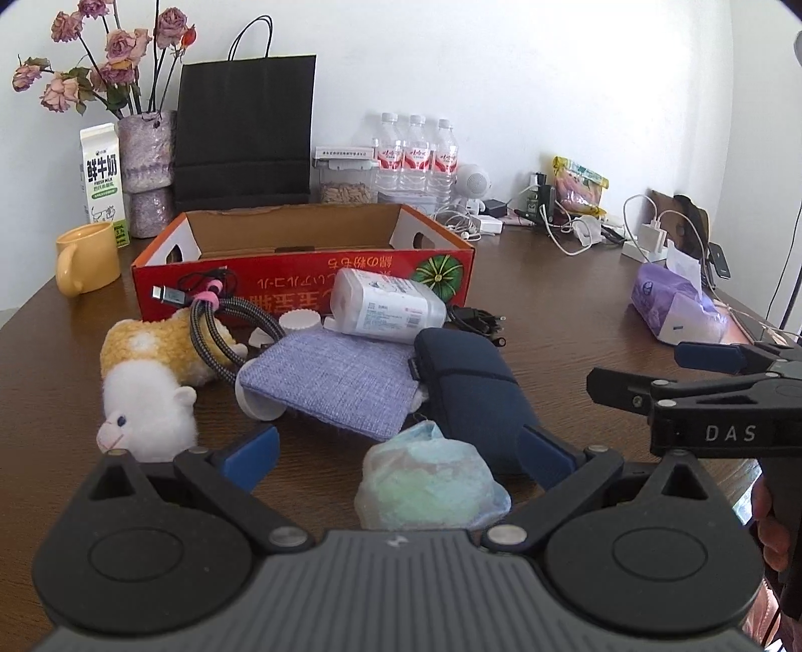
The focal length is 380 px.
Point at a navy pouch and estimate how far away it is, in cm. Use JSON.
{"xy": [471, 386], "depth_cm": 22.9}
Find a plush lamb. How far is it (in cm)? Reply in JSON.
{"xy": [150, 380], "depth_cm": 17.9}
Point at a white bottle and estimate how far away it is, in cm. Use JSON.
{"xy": [386, 306], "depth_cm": 28.5}
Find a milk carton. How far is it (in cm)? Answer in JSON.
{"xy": [102, 185], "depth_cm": 45.1}
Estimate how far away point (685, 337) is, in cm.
36.2
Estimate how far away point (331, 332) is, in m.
0.294
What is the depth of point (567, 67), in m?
0.715
